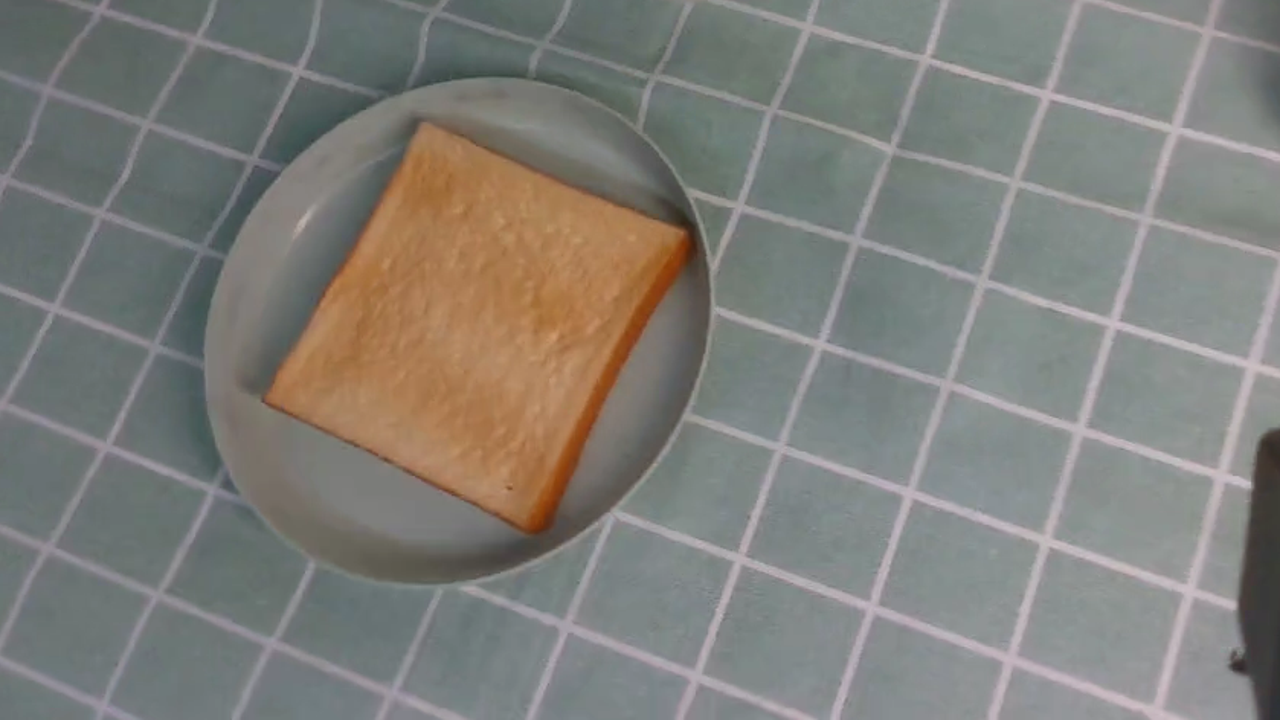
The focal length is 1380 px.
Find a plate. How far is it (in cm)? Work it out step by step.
Location: (392, 531)
Edges: (267, 522), (648, 141)
Apparent span = sqrt((648 - 267)^2 + (522 - 141)^2) = 539 px
True span ≈ 19.5 cm
Distance = focal length * true span / apparent span = 1380 * 19.5 / 539 = 49.9 cm
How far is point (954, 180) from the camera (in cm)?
53.0
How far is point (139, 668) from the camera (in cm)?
50.0
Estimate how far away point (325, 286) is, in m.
0.541
